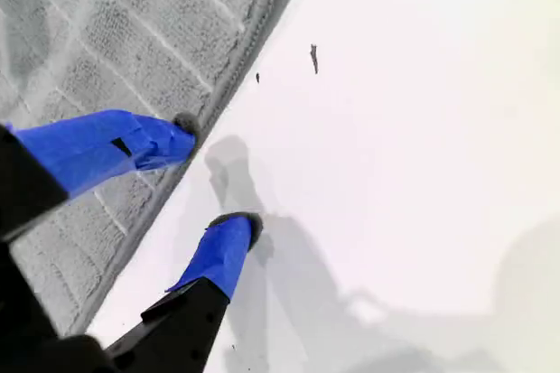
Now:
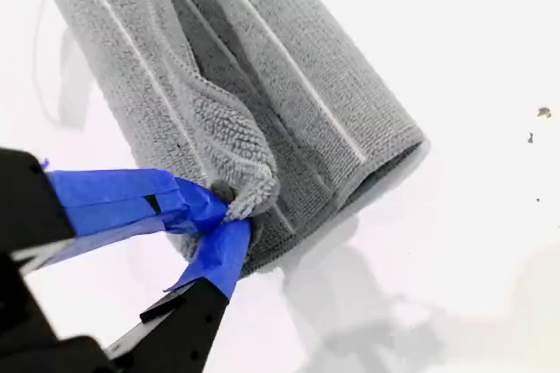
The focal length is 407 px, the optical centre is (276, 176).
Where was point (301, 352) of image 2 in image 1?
out of view
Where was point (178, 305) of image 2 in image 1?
on the gripper
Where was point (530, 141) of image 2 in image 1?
hidden
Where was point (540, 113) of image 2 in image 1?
hidden
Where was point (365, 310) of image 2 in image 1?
out of view
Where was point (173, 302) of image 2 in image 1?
on the gripper
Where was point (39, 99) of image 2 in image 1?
out of view
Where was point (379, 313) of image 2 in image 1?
out of view
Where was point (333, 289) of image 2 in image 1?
out of view
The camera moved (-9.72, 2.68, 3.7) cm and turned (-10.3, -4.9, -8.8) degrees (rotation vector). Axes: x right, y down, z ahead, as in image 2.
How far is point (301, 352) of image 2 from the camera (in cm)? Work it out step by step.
Same point in image 1: out of view, so can't triangulate
Estimated depth ≈ 19.5 cm
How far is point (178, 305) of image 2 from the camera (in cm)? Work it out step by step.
Same point in image 1: it moves with the camera, so can't triangulate
Estimated depth ≈ 9.8 cm
